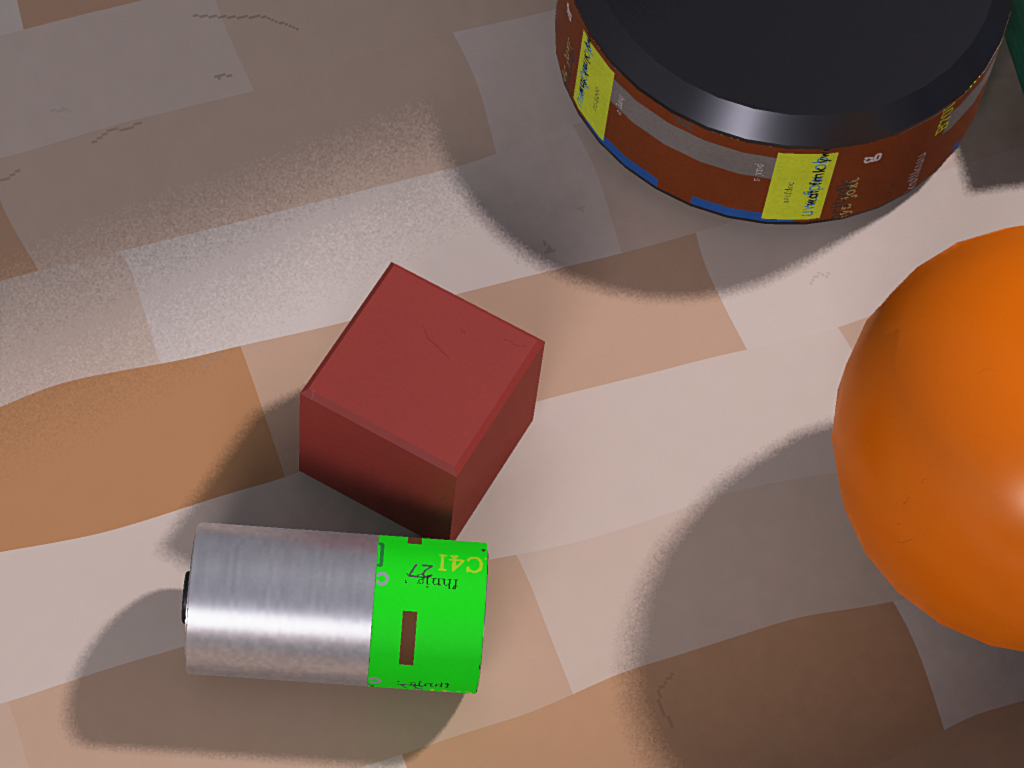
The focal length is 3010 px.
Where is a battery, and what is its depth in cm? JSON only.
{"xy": [335, 608], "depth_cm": 50.4}
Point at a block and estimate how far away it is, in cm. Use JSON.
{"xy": [419, 404], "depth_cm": 51.7}
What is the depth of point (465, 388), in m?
0.52
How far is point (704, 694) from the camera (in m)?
0.53
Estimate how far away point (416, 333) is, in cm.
52.4
